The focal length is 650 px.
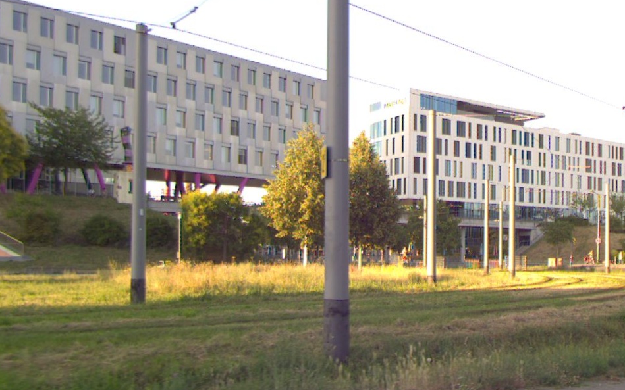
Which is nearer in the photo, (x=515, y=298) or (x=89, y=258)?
(x=515, y=298)

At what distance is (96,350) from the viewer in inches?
308

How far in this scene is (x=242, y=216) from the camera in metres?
58.5

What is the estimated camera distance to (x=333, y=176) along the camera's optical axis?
835 cm

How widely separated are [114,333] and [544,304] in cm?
775

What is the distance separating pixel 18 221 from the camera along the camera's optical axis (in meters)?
56.0

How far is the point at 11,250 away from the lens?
52.4 meters

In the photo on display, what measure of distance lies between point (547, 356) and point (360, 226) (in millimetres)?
41826

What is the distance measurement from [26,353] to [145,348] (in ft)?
3.96

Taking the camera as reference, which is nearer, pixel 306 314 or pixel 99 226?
pixel 306 314

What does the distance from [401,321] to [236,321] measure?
8.15ft

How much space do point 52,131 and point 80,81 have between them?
1705 cm

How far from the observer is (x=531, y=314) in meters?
11.2

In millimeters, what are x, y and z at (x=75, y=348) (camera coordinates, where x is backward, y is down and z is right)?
(-7750, 1698, -2643)

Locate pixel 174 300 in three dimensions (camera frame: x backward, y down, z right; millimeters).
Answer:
(-14421, 2206, -2901)

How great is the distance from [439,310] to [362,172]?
37399 mm

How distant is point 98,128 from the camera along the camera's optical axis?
6834 cm

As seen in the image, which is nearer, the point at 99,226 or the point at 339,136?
the point at 339,136

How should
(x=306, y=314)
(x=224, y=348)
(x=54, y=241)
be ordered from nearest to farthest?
(x=224, y=348), (x=306, y=314), (x=54, y=241)

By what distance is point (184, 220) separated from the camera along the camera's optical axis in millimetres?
55587

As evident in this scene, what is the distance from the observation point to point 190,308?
1199 cm

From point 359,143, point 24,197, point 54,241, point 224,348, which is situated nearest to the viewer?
point 224,348

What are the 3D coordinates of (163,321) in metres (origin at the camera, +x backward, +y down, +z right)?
(-9.79, 1.79, -2.12)
